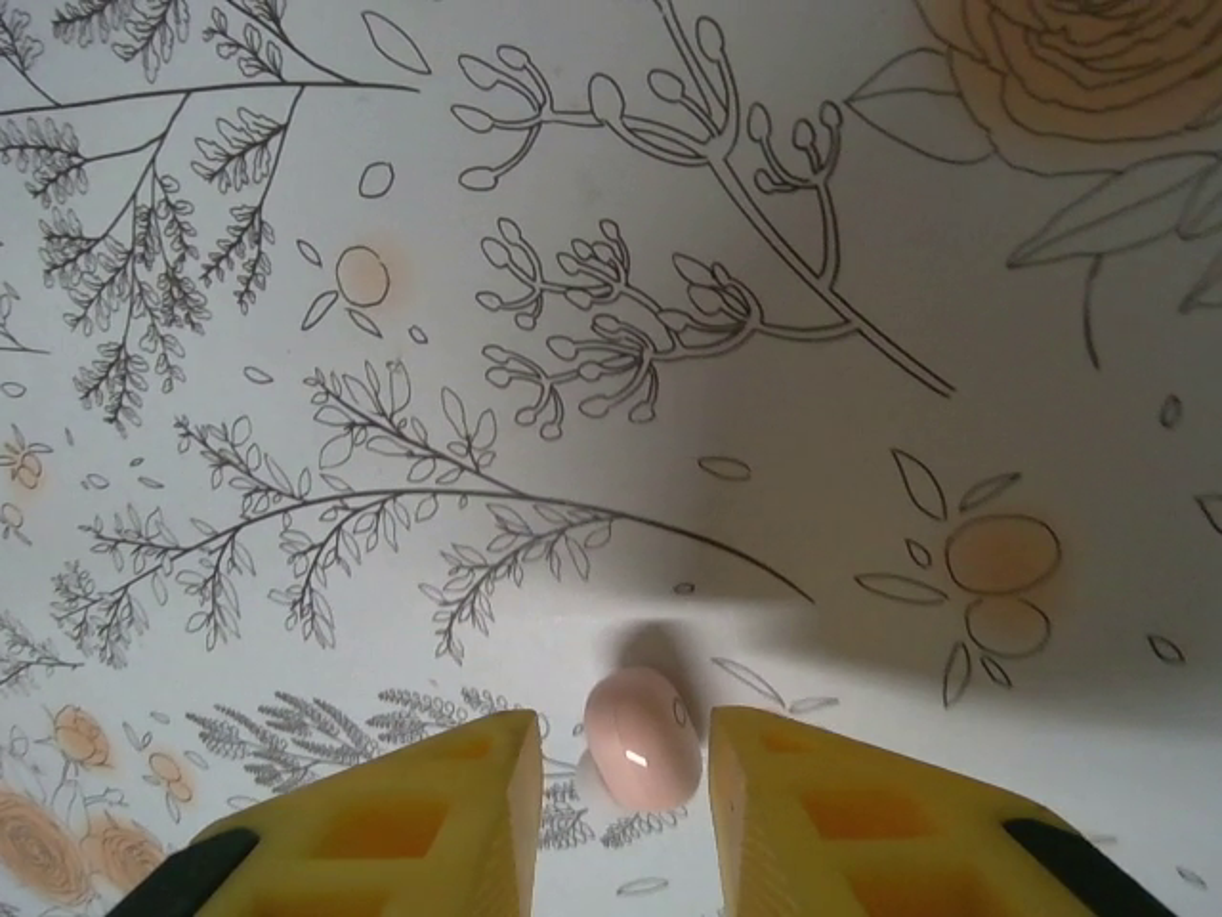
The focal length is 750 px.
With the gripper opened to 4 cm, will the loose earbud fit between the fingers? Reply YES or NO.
YES
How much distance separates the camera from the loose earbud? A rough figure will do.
~10 cm
